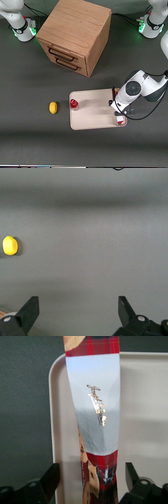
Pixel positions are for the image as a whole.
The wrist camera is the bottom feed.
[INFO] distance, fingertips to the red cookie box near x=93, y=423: 0.084 m
